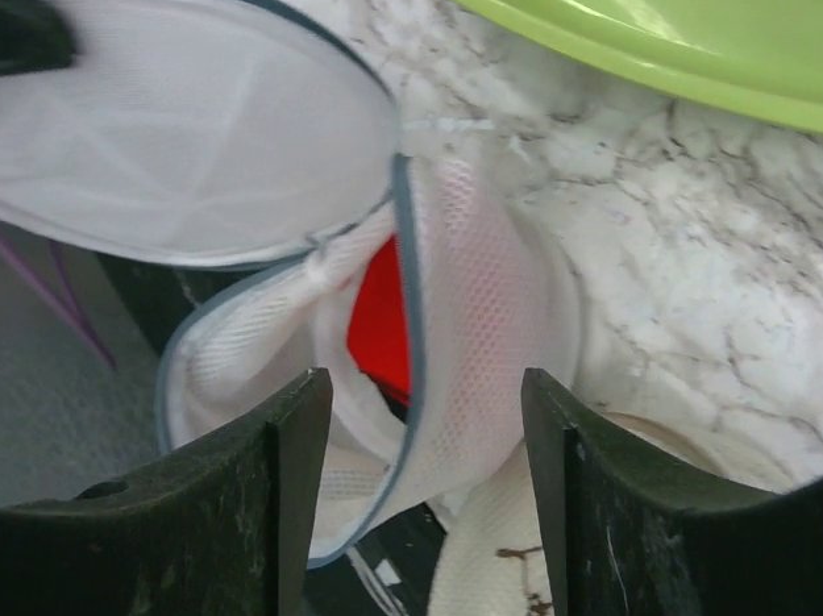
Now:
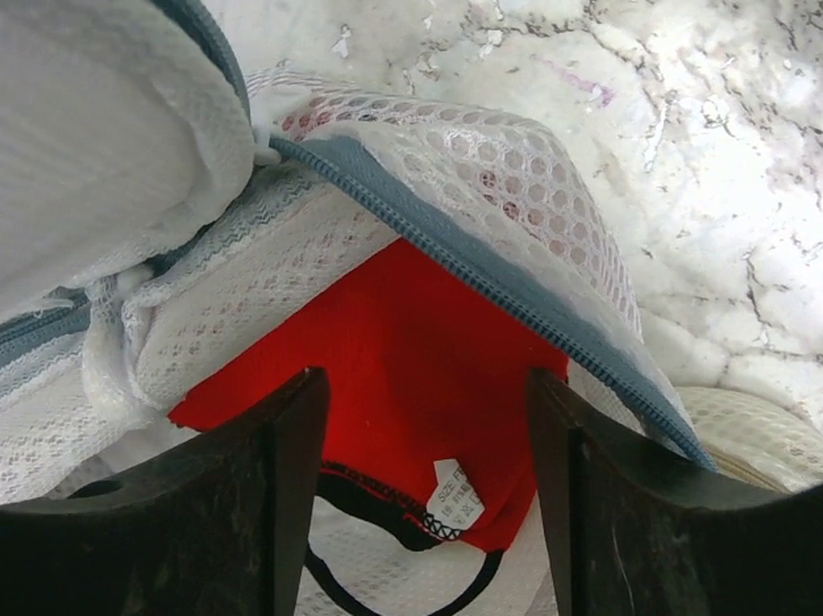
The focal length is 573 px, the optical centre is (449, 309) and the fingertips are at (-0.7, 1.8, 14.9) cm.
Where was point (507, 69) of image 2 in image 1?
[569, 201]
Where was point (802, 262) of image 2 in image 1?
[767, 339]
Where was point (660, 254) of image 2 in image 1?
[663, 323]
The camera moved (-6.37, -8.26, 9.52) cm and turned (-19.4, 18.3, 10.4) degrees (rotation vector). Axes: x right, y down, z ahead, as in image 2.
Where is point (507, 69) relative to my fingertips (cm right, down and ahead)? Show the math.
Match in image 1: (569, 201)
Lens distortion: small
With the camera's turn undone = (569, 201) rotated by (19.4, -18.3, -10.4) degrees = (343, -27)
Parallax in x = 343 - 507 = -164 px
Pixels from centre = 343 - 449 = -106 px
Depth = (focal length × move right - pixels from centre × move ahead) / parallax = (573 × (-6.37) - (-106) × 9.52) / (-164) = (-3650.01 - (-1009.12)) / (-164) = -2640.89 / (-164) = 16.1 cm
Right of the camera = (x - centre x) × depth / focal length = (507 - 449) × 16.1 / 573 = 1.6 cm
Down from the camera = (y - centre y) × depth / focal length = (69 - 309) × 16.1 / 573 = -6.7 cm
From the fingertips = (right, down, depth) - fingertips = (1.6, -6.7, 16.1) - (-0.7, 1.8, 14.9) = (2.3, -8.5, 1.2) cm
Between the fingers? no
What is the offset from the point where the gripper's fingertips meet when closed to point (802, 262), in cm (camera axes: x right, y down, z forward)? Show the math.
Match in image 1: (767, 339)
Lens distortion: small
With the camera's turn undone = (767, 339) rotated by (19.4, -18.3, -10.4) degrees = (550, 108)
Parallax in x = 550 - 802 = -252 px
Pixels from centre = 550 - 449 = 101 px
Depth = (focal length × move right - pixels from centre × move ahead) / parallax = (573 × (-6.37) - 101 × 9.52) / (-252) = (-3650.01 - 961.52) / (-252) = -4611.53 / (-252) = 18.3 cm
Right of the camera = (x - centre x) × depth / focal length = (802 - 449) × 18.3 / 573 = 11.3 cm
Down from the camera = (y - centre y) × depth / focal length = (262 - 309) × 18.3 / 573 = -1.5 cm
From the fingertips = (right, down, depth) - fingertips = (11.3, -1.5, 18.3) - (-0.7, 1.8, 14.9) = (12.0, -3.3, 3.4) cm
Between the fingers? no
